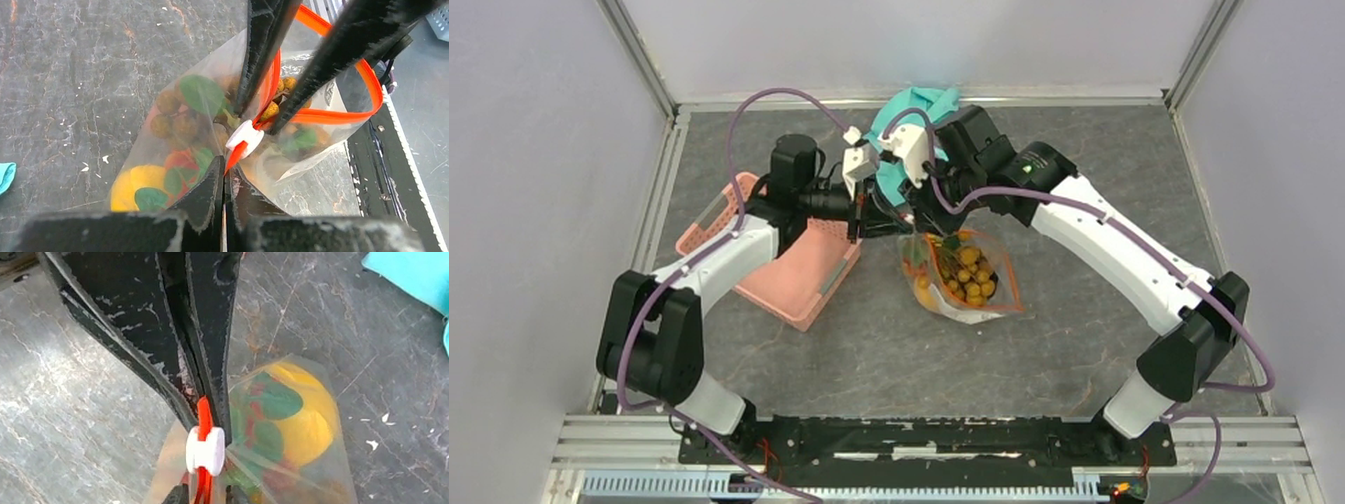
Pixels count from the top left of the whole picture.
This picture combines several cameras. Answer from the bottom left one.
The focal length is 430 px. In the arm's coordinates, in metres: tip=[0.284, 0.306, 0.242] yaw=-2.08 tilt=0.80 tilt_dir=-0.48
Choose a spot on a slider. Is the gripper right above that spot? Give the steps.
Slider: at (205, 450)
Where the gripper would land: (216, 438)
Error right in the image ~ 0.000 m
Error up in the image ~ 0.014 m, ignoring height (the point only appears below the landing spot because of the viewpoint)
Image right, in the arm's axes = (cos(yaw), sin(yaw)) = (cos(-2.08), sin(-2.08)) = (-0.487, -0.873)
Image up, in the arm's axes = (-sin(yaw), cos(yaw)) = (0.873, -0.487)
Move = error right * image right + error up * image up = 0.000 * (-0.487, -0.873) + 0.014 * (0.873, -0.487) = (0.012, -0.007) m
New position = tip + move = (0.284, 0.306) + (0.012, -0.007) = (0.296, 0.299) m
Length of the move = sqrt(0.012**2 + (-0.007)**2) = 0.014 m
Lined up (within 0.02 m)? 0.014 < 0.02, so yes
